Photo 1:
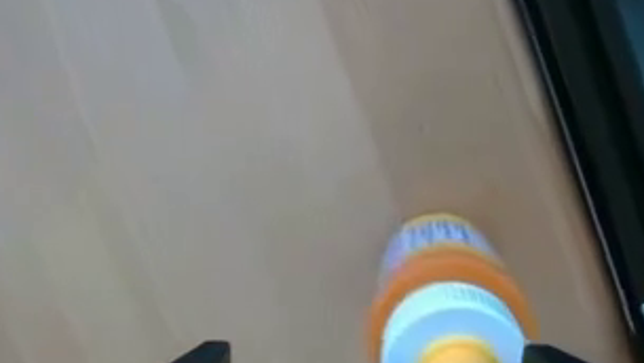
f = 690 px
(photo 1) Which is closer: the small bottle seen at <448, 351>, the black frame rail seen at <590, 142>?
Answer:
The small bottle
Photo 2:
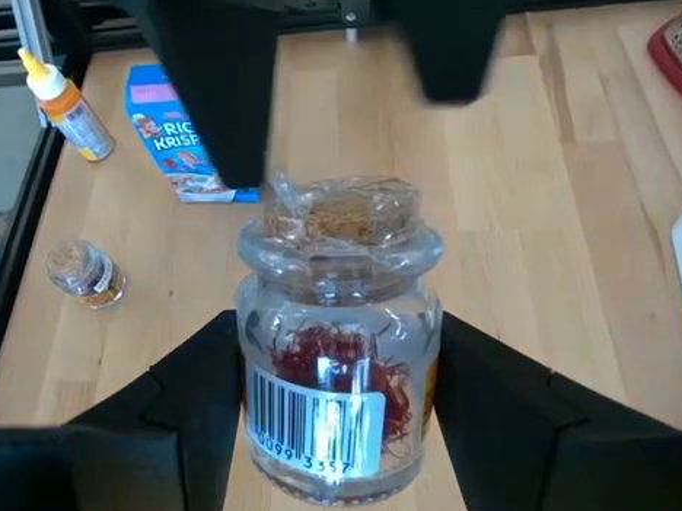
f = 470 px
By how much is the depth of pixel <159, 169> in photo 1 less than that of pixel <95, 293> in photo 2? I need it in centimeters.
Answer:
13.3 cm
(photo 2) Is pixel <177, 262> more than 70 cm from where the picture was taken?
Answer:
No
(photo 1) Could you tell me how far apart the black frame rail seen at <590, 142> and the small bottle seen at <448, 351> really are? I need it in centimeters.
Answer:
11.4 cm
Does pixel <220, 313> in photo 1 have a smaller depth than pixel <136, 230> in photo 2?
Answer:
Yes
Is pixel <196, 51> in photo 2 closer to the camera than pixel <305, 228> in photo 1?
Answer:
Yes
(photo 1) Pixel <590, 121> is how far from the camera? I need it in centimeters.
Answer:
20.4 cm
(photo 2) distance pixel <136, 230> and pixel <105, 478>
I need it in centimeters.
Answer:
40.3 cm
